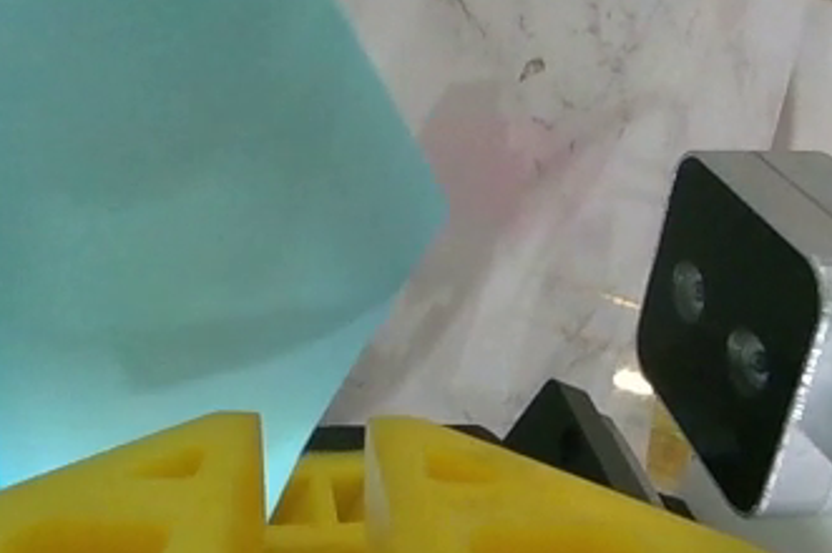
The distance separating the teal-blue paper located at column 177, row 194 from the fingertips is 6.0 centimeters.
